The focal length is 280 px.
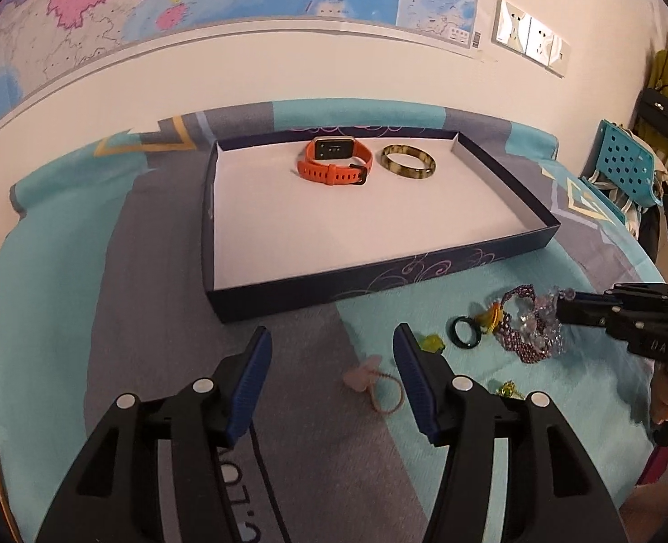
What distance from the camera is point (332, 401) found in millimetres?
128

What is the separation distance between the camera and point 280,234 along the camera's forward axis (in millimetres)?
196

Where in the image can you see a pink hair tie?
(365, 376)

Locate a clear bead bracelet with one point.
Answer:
(537, 317)

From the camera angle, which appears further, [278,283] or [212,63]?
[212,63]

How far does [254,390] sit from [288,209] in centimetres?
15.5

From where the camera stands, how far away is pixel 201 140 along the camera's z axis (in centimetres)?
27.8

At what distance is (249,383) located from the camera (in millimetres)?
86

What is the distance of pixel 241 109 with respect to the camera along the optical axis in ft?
0.900

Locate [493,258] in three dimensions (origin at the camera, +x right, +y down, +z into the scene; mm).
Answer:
(125, -9, 192)

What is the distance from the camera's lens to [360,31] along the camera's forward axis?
9.69 inches

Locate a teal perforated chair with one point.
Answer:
[628,168]

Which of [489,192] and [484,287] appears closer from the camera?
[484,287]

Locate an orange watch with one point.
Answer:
(336,161)

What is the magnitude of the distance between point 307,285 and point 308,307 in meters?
0.024

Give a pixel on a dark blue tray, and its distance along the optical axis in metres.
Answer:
[420, 272], 0.170 metres

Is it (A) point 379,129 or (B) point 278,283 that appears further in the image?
(A) point 379,129

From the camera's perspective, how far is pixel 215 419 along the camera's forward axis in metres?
0.065

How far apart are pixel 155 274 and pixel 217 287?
0.052 m

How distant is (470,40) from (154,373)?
1.729 ft

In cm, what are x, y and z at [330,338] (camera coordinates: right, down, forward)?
(-0.2, 3.7, 15.1)

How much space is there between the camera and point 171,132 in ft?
0.840

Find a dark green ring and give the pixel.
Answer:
(455, 331)
